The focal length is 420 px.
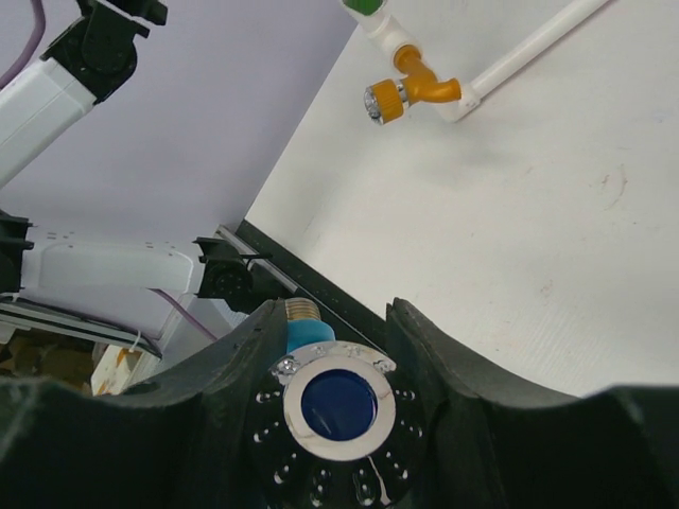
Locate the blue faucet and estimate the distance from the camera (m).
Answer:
(337, 401), 0.081 m

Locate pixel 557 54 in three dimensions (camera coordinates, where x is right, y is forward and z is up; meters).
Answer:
(0.255, 0.482, 0.242)

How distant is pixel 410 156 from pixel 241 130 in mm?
408

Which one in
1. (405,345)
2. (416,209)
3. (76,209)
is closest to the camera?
(405,345)

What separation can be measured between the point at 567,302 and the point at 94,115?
75.3 cm

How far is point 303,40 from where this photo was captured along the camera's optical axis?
0.838m

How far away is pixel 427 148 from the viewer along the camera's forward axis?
0.568m

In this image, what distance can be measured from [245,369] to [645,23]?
0.542 meters

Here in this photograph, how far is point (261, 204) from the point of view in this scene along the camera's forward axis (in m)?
0.828

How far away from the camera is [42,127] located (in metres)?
0.381

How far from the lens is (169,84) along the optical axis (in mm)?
733

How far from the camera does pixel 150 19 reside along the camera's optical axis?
1.305 feet

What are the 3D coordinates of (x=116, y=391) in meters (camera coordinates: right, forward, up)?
(-0.642, 1.173, -0.377)

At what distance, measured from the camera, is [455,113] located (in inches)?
21.04

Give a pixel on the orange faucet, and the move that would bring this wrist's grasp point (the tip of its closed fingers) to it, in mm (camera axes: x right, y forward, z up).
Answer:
(407,90), offset (65, 242, 179)

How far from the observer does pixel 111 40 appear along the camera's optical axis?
372 millimetres

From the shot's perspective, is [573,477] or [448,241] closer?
[573,477]

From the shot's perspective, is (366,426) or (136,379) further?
(136,379)

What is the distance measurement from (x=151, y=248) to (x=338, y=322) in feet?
0.841
